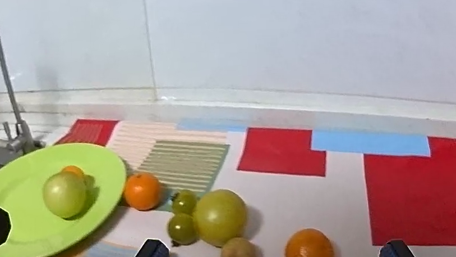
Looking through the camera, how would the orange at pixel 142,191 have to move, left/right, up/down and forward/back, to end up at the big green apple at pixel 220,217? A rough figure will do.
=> right by 89mm, down by 14mm, back by 50mm
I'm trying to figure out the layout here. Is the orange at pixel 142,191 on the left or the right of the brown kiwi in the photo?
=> left
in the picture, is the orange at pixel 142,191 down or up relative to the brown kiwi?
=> up
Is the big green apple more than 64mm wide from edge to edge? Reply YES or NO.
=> NO
